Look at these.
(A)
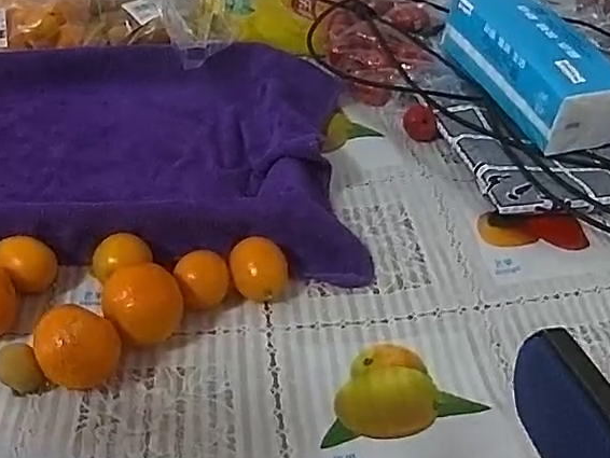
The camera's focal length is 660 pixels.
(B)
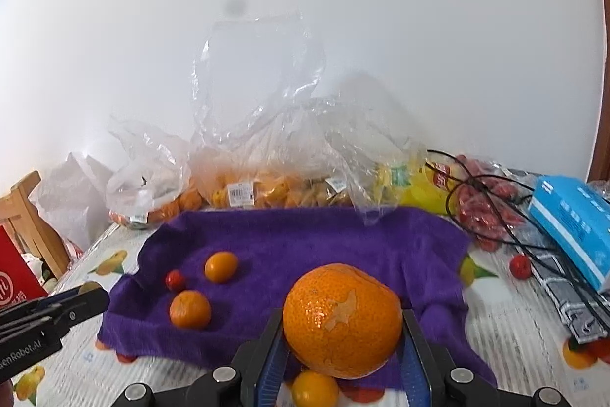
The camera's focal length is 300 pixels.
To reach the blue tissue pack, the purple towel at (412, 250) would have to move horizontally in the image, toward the right.
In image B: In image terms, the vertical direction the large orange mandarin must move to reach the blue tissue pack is up.
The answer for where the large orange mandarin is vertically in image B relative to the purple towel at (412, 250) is down.
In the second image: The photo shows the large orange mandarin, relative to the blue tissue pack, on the left.
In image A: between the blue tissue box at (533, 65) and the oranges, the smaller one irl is the oranges.
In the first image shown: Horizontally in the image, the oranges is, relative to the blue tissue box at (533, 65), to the left.
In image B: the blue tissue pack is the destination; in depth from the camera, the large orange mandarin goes farther
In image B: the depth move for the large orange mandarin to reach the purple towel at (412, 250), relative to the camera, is farther
